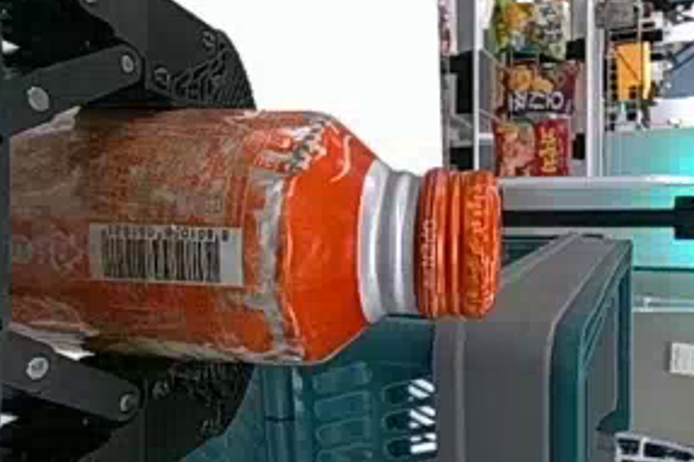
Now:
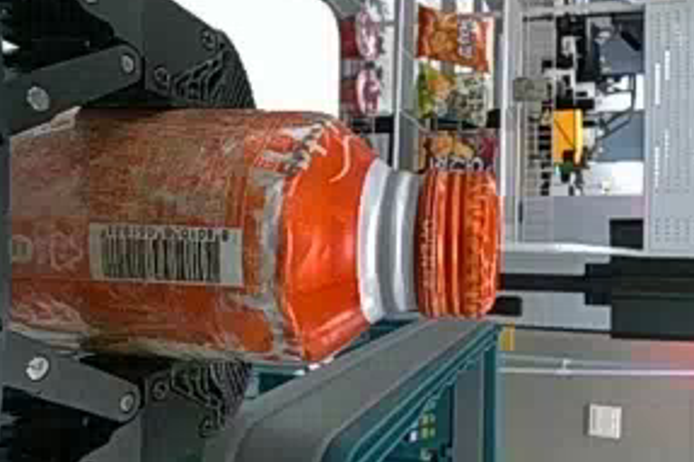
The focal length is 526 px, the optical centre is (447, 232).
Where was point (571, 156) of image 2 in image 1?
[639, 92]
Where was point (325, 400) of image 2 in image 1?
[525, 299]
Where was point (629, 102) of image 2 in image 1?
out of view
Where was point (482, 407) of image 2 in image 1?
[617, 327]
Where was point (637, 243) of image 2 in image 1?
out of view
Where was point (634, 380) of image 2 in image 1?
out of view
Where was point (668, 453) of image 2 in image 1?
out of view
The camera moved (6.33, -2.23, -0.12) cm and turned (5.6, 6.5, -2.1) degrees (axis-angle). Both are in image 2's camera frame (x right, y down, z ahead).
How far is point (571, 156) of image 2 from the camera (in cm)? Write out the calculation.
Match in image 1: (639, 92)
Lens distortion: small
With the camera's turn undone = (639, 92) rotated by (-5.6, -6.5, 2.1) degrees = (574, 155)
Shift in x = 574 − 571 = 3 px, too small to triangulate
Depth ≈ 757.1 cm
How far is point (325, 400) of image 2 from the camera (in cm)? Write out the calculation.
Match in image 1: (525, 299)
Lens distortion: small
With the camera's turn undone = (525, 299) rotated by (-5.6, -6.5, 2.1) degrees = (462, 353)
Shift in x = 462 − 325 = 137 px
Pixels from centre = 462 − 447 = 15 px
Depth = (focal length × move right − pixels from centre × move ahead) / shift = (526 × 6.33 − 15 × (-0.12)) / 137 = (3329.58 − (-1.8)) / 137 = 3331.38 / 137 = 24.3 cm
